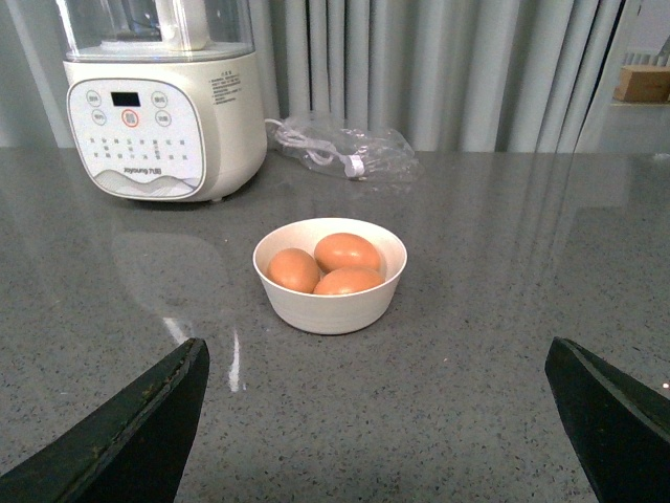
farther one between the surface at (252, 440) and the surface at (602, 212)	surface at (602, 212)
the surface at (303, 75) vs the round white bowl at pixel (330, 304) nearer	round white bowl at pixel (330, 304)
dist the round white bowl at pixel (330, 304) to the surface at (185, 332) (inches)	5
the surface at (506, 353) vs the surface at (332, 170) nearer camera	surface at (506, 353)
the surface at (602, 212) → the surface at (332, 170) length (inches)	14
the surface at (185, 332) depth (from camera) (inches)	13
